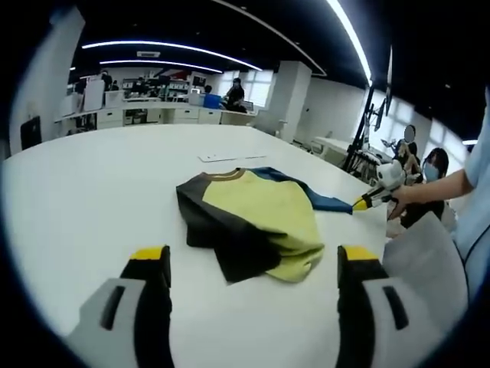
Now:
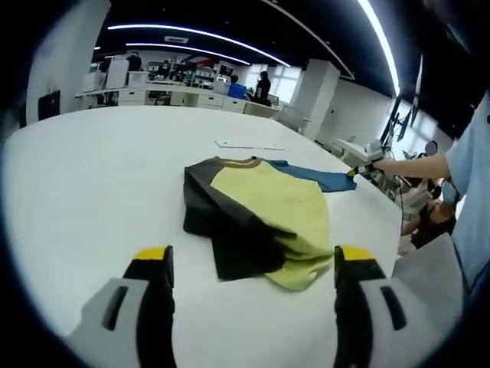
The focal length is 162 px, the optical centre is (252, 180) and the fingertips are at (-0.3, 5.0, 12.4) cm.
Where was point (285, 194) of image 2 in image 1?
[272, 199]
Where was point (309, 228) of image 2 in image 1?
[298, 227]
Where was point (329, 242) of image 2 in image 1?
[318, 237]
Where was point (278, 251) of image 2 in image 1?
[273, 250]
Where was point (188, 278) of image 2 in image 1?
[199, 286]
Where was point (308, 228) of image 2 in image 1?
[297, 227]
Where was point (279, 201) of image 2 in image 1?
[267, 206]
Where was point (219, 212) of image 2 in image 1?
[217, 224]
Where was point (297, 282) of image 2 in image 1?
[294, 274]
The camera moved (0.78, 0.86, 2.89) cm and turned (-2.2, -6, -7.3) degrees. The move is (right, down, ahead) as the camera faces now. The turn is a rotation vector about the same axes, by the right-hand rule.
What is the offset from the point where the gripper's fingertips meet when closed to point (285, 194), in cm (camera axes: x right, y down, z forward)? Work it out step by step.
In image 1: (272, 199)
Lens distortion: small
With the camera's turn undone = (272, 199) rotated by (2.2, 6, 7.3) degrees = (287, 197)
Parallax in y = 197 - 194 = 3 px, too small to triangulate
Estimated depth ≈ 34.9 cm
Right of the camera ≈ 7.4 cm
Down from the camera ≈ 3.1 cm
From the fingertips = (right, down, depth) - fingertips = (7.4, 3.1, 34.9) - (-0.3, 5.0, 12.4) = (7.7, -1.9, 22.5) cm
Between the fingers? no
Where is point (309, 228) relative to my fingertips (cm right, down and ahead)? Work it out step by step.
In image 1: (298, 227)
Lens distortion: small
With the camera's turn undone = (298, 227) rotated by (2.2, 6, 7.3) degrees = (310, 228)
Parallax in x = 310 - 309 = 1 px, too small to triangulate
Estimated depth ≈ 26.6 cm
Right of the camera ≈ 10.2 cm
Down from the camera ≈ 8.7 cm
From the fingertips = (right, down, depth) - fingertips = (10.2, 8.7, 26.6) - (-0.3, 5.0, 12.4) = (10.5, 3.7, 14.2) cm
Between the fingers? no
